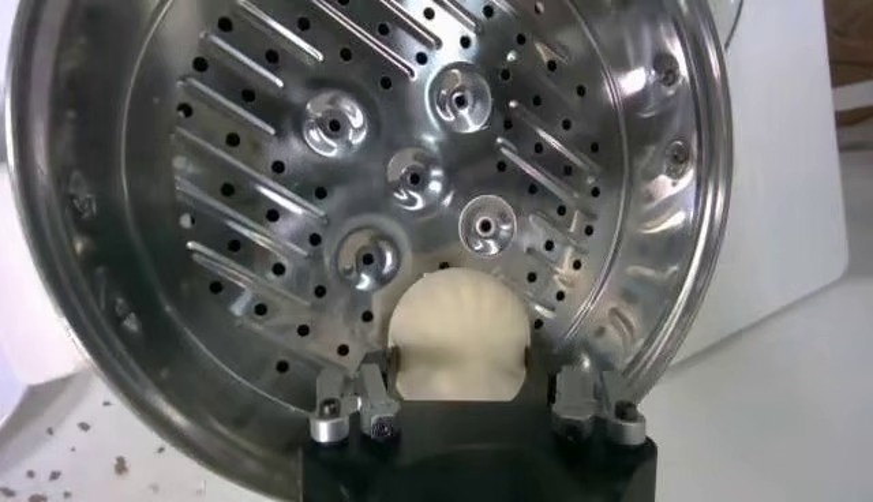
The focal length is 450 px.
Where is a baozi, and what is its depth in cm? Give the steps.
Location: (460, 334)
Opposite edges: (389, 334), (529, 334)
Size in pixels = 529 - 389 = 140 px
True size ≈ 7.3 cm
Depth = focal length * true size / size in pixels = 450 * 7.3 / 140 = 23.5 cm
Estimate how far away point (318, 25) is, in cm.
22.6
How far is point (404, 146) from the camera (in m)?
0.247
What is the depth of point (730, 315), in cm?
54.3
